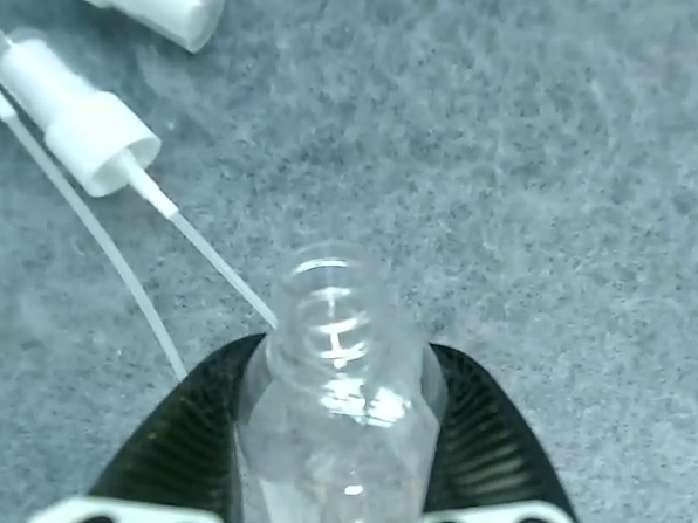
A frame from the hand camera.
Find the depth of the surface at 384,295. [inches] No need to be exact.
around 7 in
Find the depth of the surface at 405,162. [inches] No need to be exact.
around 6 in
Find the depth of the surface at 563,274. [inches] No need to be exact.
around 7 in
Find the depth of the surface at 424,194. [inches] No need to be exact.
around 6 in
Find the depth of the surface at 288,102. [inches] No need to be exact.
around 6 in
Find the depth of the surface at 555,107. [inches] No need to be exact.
around 6 in
